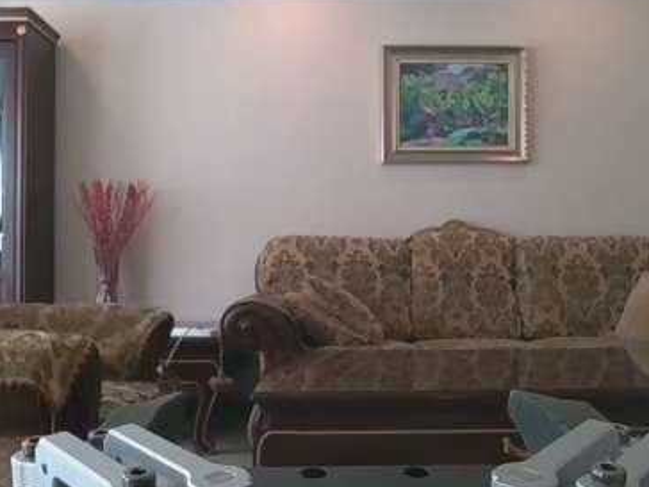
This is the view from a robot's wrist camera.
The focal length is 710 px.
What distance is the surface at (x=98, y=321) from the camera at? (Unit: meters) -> 2.3
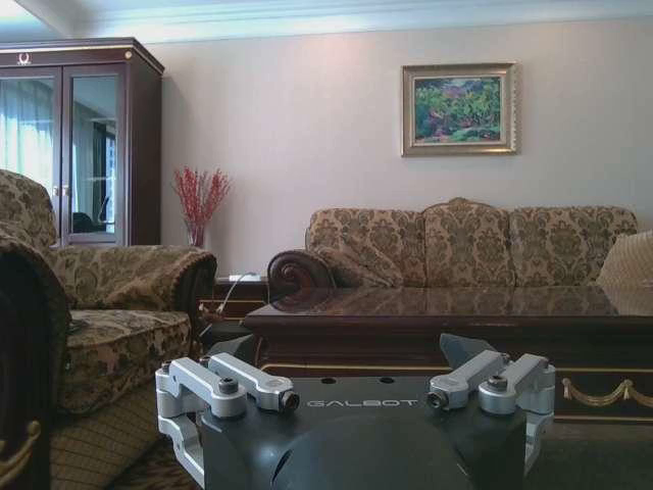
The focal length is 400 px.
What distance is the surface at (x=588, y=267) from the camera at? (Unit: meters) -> 2.3
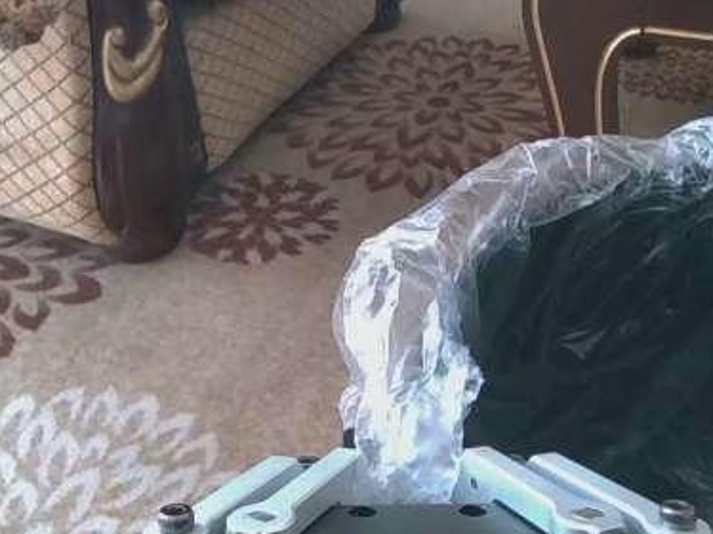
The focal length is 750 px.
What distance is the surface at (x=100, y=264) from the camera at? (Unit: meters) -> 1.0
